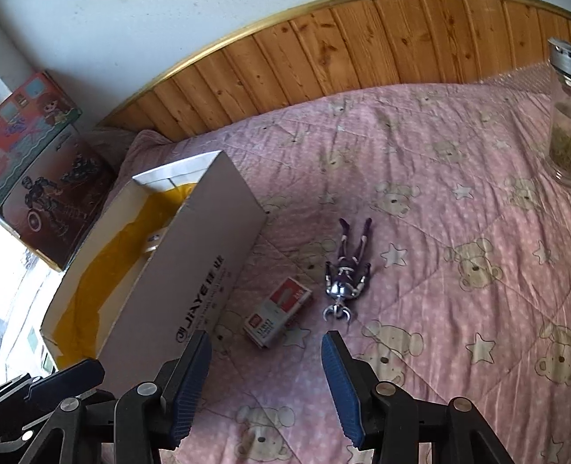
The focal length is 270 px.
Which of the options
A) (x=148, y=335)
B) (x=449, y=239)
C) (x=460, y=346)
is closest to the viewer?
(x=460, y=346)

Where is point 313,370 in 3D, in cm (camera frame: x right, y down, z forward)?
(2.7, 12.1, 21.9)

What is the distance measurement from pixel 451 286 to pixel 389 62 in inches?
18.85

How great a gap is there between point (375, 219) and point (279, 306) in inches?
5.79

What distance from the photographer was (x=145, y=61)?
585mm

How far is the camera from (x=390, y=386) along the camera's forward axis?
0.242 feet

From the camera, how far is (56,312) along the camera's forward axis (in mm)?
286

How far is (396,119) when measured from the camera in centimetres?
42.0

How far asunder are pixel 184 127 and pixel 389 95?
23.32 inches

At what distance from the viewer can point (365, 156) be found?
38.2 cm

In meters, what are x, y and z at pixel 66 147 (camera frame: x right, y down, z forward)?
(-0.762, -0.333, 0.703)

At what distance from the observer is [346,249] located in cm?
29.2

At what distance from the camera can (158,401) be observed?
6.4cm

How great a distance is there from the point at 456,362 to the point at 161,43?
2.754 feet

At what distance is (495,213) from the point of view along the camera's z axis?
0.237 meters

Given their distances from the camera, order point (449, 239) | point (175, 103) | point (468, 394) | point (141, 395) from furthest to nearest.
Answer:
point (175, 103) > point (449, 239) > point (468, 394) > point (141, 395)

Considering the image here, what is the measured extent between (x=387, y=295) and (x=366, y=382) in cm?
17.5

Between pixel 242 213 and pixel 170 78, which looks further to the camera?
pixel 170 78

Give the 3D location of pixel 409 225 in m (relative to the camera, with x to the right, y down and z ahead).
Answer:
(0.136, -0.010, 0.277)

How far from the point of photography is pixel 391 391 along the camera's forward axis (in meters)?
0.071

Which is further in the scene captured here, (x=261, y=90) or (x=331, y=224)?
(x=261, y=90)

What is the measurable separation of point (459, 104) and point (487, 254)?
329mm

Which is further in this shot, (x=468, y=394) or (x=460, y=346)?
(x=460, y=346)
